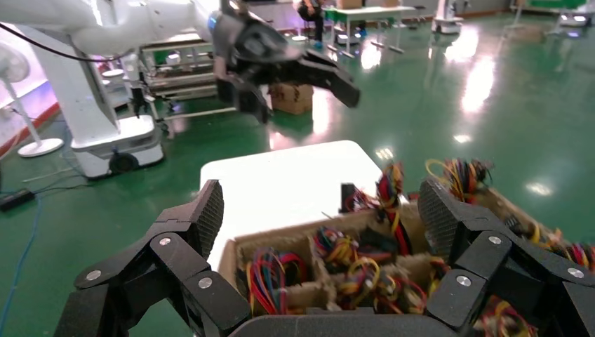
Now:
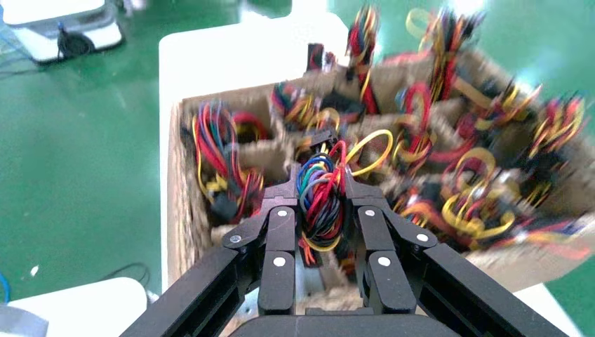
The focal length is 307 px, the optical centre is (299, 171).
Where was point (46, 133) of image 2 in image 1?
[82, 243]
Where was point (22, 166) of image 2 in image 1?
[53, 277]
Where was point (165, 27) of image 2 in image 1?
[200, 146]
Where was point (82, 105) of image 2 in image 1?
[119, 217]
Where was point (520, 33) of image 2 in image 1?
[528, 143]
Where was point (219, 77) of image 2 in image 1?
[254, 200]
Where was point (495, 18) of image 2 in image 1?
[500, 131]
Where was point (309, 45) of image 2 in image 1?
[342, 185]
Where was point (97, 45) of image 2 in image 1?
[141, 163]
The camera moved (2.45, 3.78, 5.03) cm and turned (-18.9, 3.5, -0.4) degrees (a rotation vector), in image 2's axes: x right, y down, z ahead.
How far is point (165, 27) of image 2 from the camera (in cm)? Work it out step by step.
Same point in image 1: (200, 146)
Lens distortion: small
Corrected for the turn = (200, 146) rotated by (18.9, -3.5, 0.4) degrees = (169, 34)
Parallax in y = 34 - 27 = 7 px, too small to triangulate
Estimated depth ≈ 221.7 cm
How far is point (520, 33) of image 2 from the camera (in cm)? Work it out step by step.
Same point in image 1: (528, 143)
Lens distortion: small
Corrected for the turn = (528, 143) rotated by (18.9, -3.5, 0.4) degrees = (519, 39)
Parallax in y = 39 - 33 = 6 px, too small to triangulate
Estimated depth ≈ 216.9 cm
